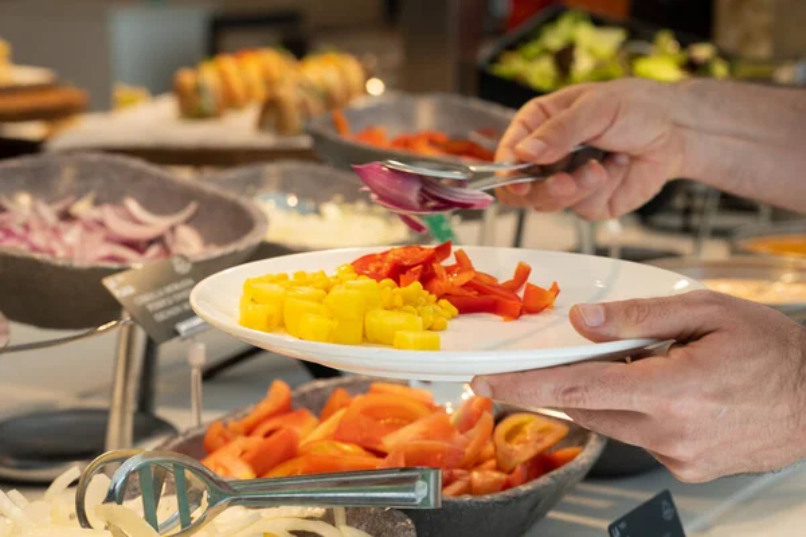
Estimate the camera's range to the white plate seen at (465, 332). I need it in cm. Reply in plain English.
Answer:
It's roughly 88.7 cm from the lens.
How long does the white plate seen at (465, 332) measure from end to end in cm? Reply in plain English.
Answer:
It's about 25.1 cm long.
